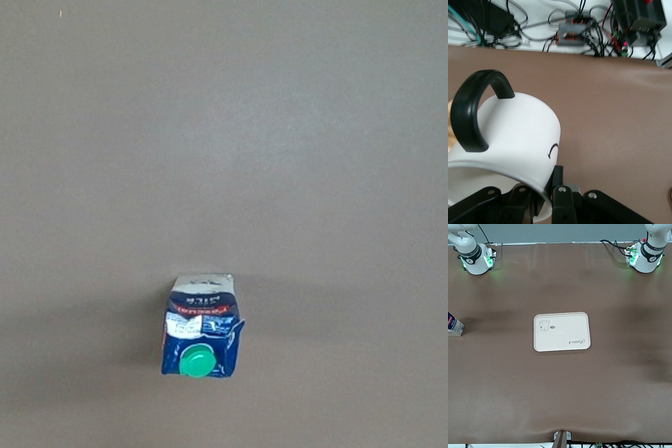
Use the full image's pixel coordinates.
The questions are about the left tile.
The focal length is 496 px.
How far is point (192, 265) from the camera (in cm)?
64.6
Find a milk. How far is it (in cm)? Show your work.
Pixel: (203, 326)
Edge pixels: (163, 323), (242, 327)
Size in pixels = √((242 - 163)² + (327 - 323)²) = 79 px
True size ≈ 7.5 cm
Distance = focal length · true size / size in pixels = 496 · 7.5 / 79 = 47.1 cm
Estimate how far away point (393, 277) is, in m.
0.643
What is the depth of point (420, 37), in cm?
58.8
